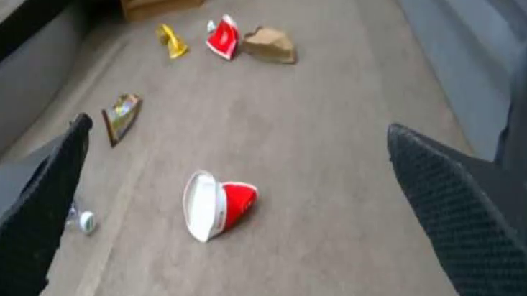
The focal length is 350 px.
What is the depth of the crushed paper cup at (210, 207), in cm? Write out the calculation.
Actual size ≈ 11.4 cm
Opposite edges: (183, 200), (241, 217)
Size in pixels = √((241 - 183)² + (217 - 200)²) = 60 px
Depth = focal length × actual size / size in pixels = 350 × 11.4 / 60 = 66.5 cm
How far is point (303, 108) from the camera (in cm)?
88.1
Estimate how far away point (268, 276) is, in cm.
56.7
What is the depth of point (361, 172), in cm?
67.8
